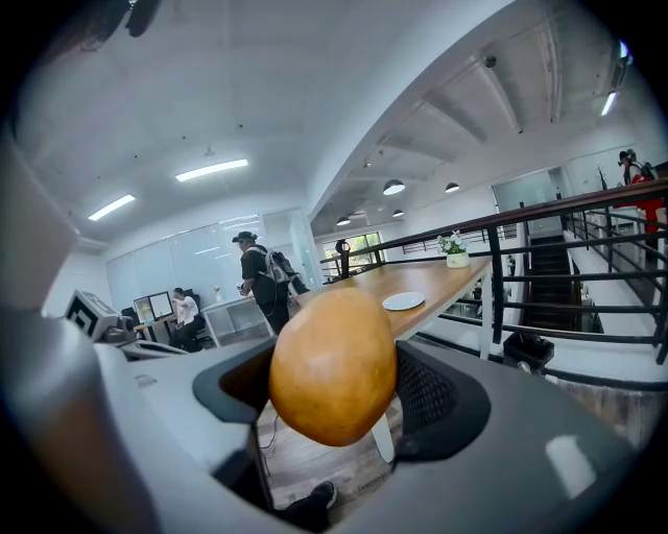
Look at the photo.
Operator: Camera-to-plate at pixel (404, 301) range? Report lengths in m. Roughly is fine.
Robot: 0.50 m.
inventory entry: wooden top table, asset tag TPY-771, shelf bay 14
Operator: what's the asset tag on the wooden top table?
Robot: the asset tag is TPY-771.
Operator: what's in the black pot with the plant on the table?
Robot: the pot on the table is actually white, and it holds a green plant with white flowers.
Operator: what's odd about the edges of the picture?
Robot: dark corners and fisheye distortion
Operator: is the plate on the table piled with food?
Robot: no, it's empty
